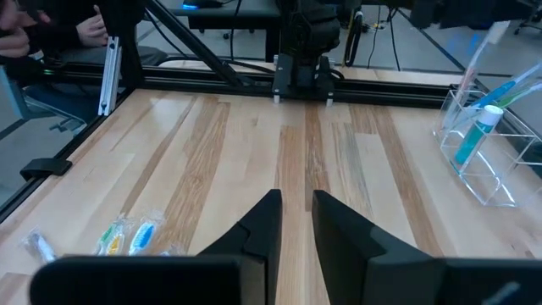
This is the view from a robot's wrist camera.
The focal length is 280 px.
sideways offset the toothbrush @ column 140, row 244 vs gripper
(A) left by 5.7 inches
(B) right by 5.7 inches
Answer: (A) left by 5.7 inches
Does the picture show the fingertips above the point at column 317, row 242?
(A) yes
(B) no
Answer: (A) yes
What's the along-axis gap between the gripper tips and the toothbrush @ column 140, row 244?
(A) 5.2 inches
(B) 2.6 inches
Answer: (A) 5.2 inches
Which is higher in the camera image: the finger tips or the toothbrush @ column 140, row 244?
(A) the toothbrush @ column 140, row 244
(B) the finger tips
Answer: (B) the finger tips
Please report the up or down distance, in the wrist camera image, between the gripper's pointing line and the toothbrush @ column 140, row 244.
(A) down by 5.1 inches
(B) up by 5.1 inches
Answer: (A) down by 5.1 inches
